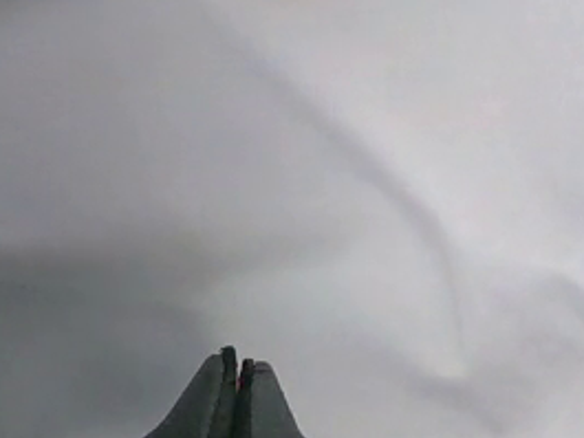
Operator: is pixel (9, 31) nearer to camera compared to pixel (530, 53)
A) No B) Yes
Robot: B
Operator: Pixel (120, 177) closer than pixel (320, 366)?
A) Yes B) No
Robot: A
Operator: Say the depth of pixel (82, 93).
A) 27.5 cm B) 16.6 cm
Robot: B
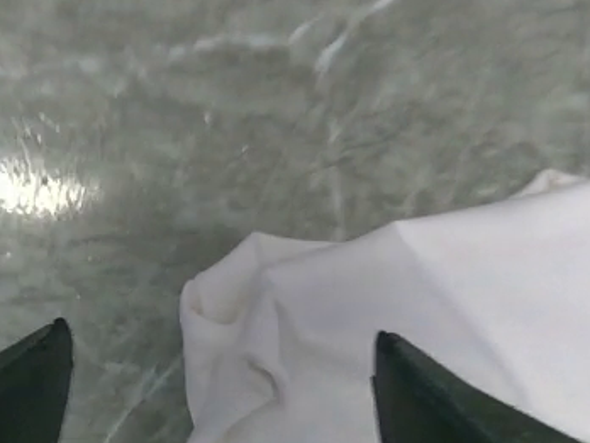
Operator: Say the depth of pixel (548, 365).
A) 61.4 cm B) 31.5 cm C) 119.6 cm
Robot: B
